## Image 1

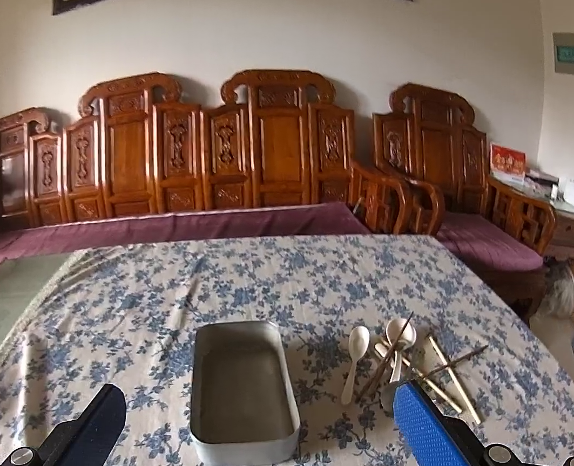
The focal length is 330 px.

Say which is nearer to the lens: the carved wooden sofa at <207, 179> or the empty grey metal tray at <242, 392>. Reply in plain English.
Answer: Closer: the empty grey metal tray
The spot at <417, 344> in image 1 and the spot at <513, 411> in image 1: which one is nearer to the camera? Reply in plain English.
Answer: The spot at <513, 411> in image 1 is nearer the lens.
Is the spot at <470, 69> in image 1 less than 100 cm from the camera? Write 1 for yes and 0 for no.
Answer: 0
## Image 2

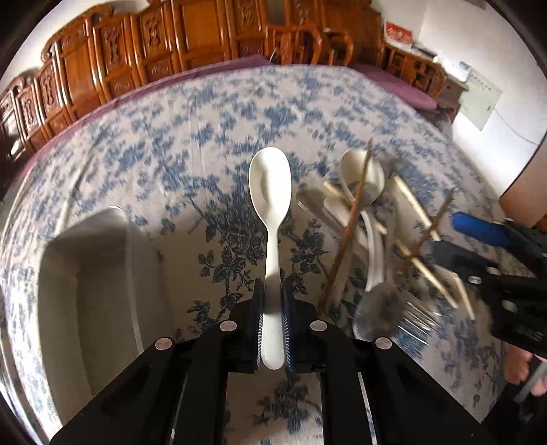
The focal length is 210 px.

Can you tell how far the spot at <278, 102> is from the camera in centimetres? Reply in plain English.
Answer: Estimated at 30.8 cm.
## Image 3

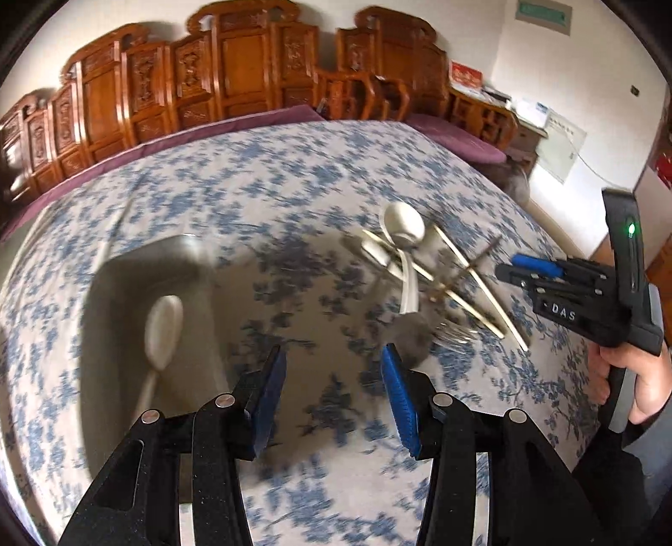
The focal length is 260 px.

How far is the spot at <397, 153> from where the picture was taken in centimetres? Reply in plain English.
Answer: 49.3 cm, roughly.
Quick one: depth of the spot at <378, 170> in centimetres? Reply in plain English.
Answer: Somewhere near 42.1 cm.
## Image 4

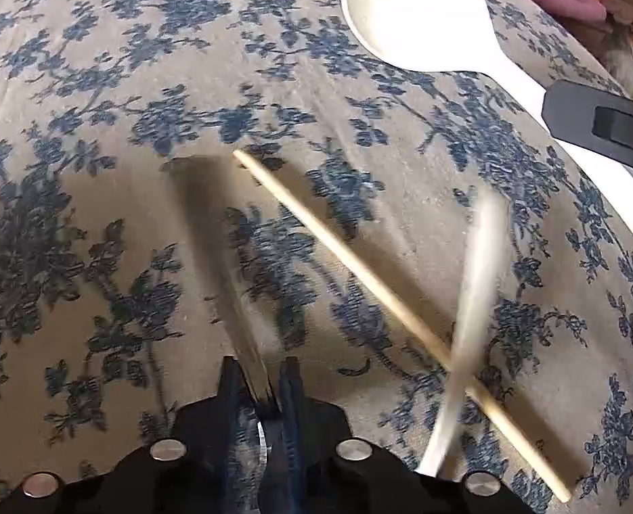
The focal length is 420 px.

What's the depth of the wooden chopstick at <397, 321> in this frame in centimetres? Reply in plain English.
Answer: 14.6 cm.
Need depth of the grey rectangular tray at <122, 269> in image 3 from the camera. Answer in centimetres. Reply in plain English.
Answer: 18.9 cm from the camera.
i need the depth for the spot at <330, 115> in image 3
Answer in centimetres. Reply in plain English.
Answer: 95.3 cm or so.
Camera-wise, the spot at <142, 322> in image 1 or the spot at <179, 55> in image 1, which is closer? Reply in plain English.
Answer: The spot at <142, 322> in image 1 is nearer.
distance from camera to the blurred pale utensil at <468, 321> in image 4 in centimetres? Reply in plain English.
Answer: Close to 15.0 cm.
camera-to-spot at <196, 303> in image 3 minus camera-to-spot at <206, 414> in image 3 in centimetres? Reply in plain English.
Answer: The spot at <196, 303> in image 3 is 15.4 cm farther back.
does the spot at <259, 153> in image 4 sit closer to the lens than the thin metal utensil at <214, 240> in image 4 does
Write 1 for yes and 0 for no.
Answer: 0
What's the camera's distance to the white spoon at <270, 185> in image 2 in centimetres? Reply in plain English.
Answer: 18.9 cm, roughly.
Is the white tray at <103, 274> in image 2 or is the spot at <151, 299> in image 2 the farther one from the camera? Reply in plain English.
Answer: My answer is the white tray at <103, 274> in image 2.
